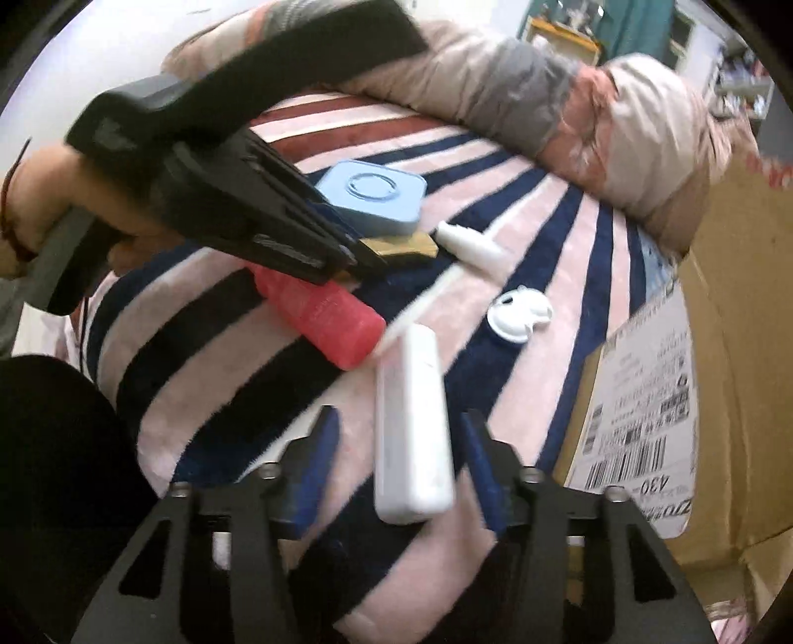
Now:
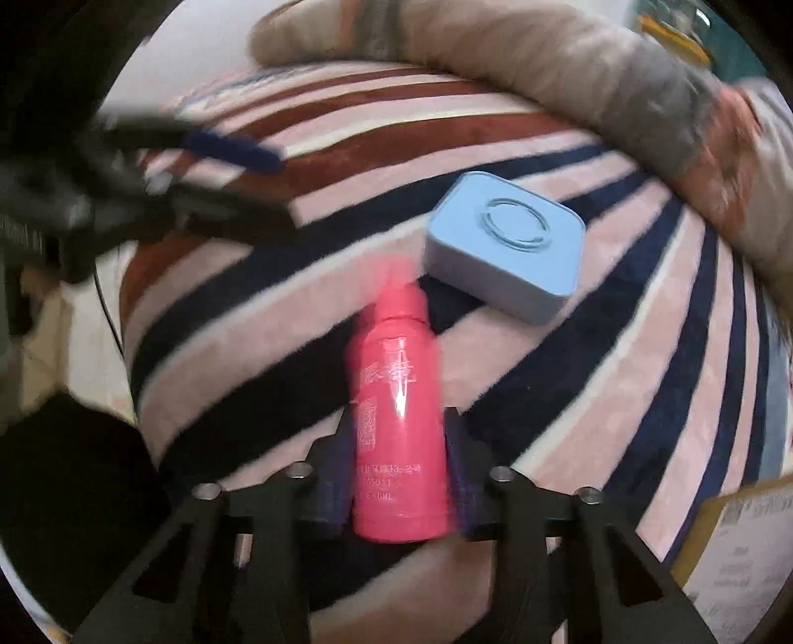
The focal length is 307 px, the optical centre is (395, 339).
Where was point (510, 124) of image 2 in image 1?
[383, 128]
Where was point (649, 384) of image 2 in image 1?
[496, 282]
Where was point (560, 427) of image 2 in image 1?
[419, 305]
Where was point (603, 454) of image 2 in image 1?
[461, 321]
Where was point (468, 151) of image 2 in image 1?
[343, 151]
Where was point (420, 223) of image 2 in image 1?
hidden
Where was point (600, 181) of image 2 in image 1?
[459, 161]
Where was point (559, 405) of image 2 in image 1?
[416, 292]
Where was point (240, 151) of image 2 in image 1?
moved
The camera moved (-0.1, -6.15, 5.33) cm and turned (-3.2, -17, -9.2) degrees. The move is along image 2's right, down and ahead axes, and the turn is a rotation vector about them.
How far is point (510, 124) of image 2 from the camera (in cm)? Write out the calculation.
Same point in image 1: (383, 128)
Lens distortion: too large to triangulate
Depth ≈ 29.3 cm
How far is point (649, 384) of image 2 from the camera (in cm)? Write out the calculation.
Same point in image 1: (496, 282)
Lens distortion: too large to triangulate
Depth ≈ 12.4 cm
